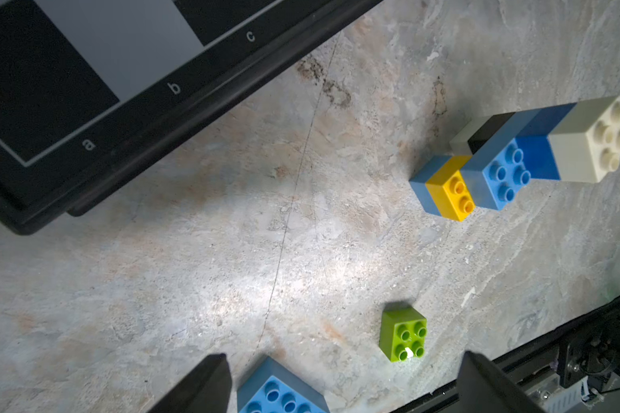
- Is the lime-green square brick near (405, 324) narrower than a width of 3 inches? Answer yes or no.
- Yes
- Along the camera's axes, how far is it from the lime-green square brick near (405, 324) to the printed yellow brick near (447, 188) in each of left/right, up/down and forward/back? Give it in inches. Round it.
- 1 inch to the right; 4 inches up; 1 inch back
